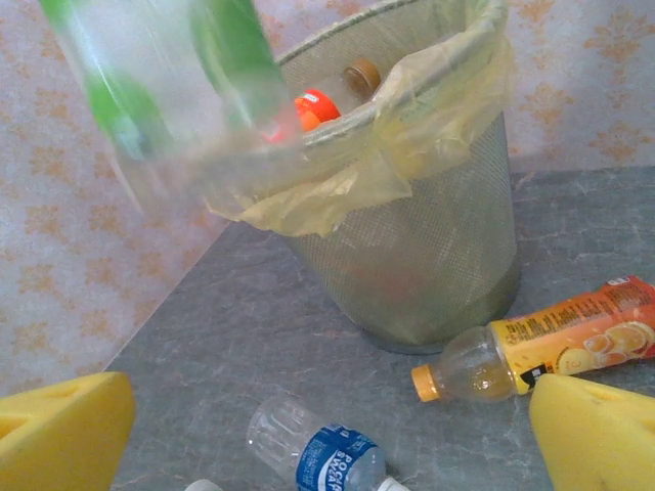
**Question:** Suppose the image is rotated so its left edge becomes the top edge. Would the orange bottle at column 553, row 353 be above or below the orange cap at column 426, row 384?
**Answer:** below

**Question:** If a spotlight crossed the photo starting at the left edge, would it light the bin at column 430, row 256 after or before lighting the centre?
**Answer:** after

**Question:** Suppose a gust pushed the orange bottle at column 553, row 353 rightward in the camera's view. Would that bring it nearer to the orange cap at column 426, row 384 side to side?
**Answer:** no

